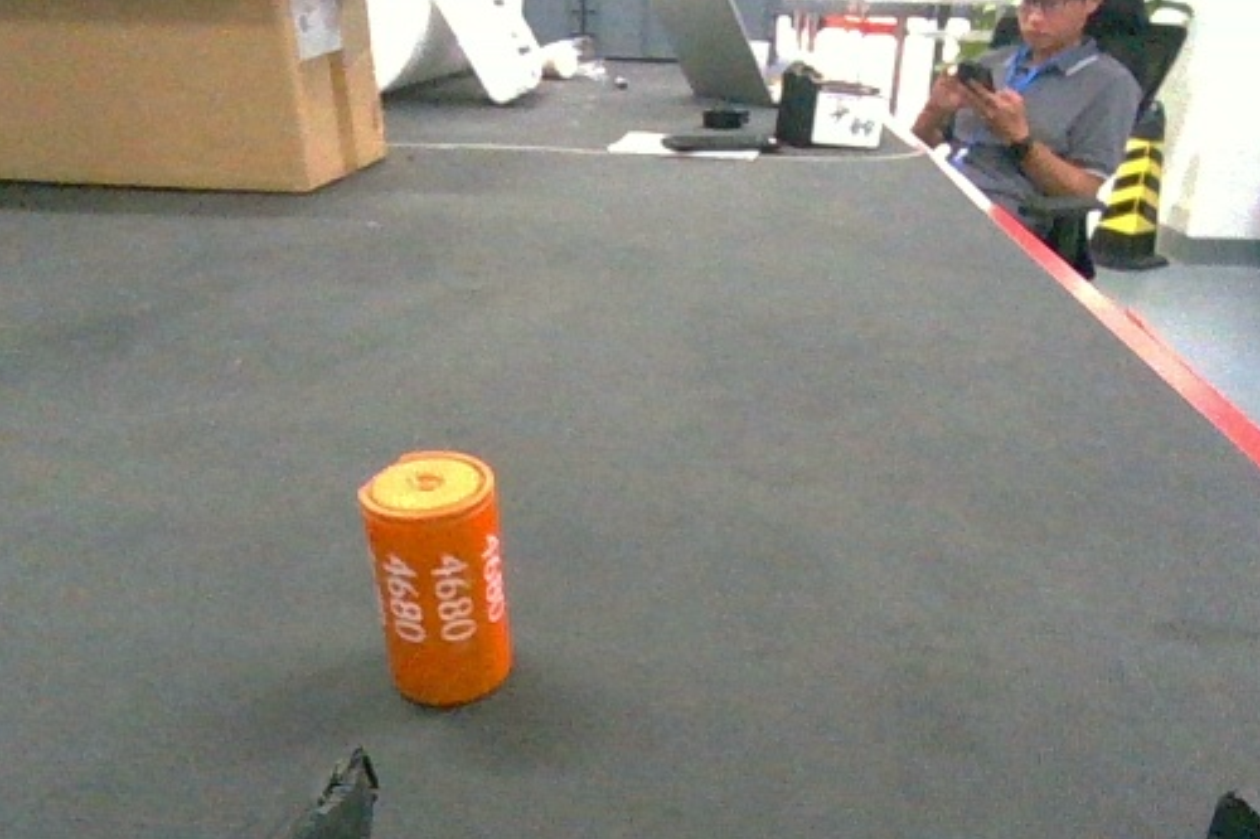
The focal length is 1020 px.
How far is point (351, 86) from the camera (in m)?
1.236
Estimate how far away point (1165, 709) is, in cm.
37.8
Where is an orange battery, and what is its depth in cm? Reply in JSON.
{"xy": [437, 580], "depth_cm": 34.1}
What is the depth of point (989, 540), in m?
0.488
